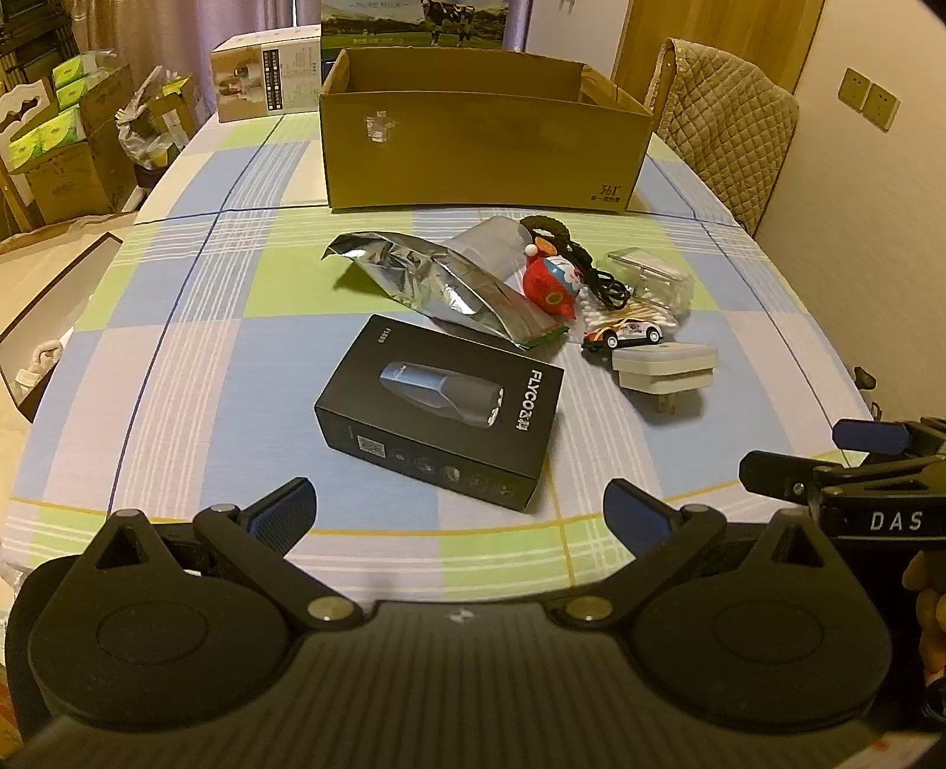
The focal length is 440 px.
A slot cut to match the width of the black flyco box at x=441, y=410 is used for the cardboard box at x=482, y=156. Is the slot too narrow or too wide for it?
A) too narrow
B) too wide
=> A
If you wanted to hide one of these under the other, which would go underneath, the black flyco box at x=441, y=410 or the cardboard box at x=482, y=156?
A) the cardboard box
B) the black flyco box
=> B
